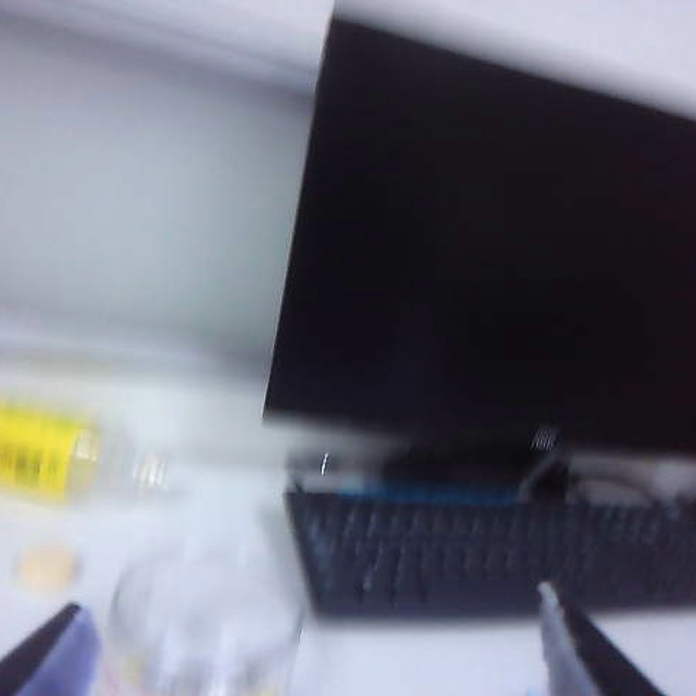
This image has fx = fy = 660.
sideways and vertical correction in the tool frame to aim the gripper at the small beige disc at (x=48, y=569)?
left by 20.2 centimeters, down by 24.6 centimeters
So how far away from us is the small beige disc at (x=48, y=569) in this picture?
41.9 centimeters
